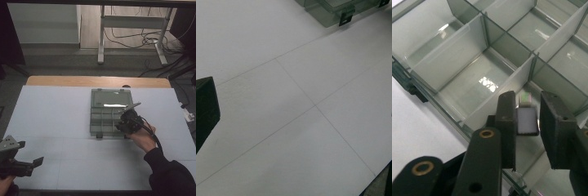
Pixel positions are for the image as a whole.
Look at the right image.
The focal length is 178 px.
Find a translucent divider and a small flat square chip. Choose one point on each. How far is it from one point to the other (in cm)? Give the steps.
Translucent divider: pixel (492, 104), depth ≈ 9.8 cm
Small flat square chip: pixel (527, 121), depth ≈ 9.8 cm
Offset in the image plane ≈ 2.2 cm
Depth offset = 9.8 − 9.8 = 0.0 cm
Straight-line distance = √(offset in the image plane² + depth offset²) = √(2.2² + 0.0²) = 2.2 cm
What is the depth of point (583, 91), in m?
0.149
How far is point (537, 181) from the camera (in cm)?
12.9
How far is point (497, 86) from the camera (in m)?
0.151
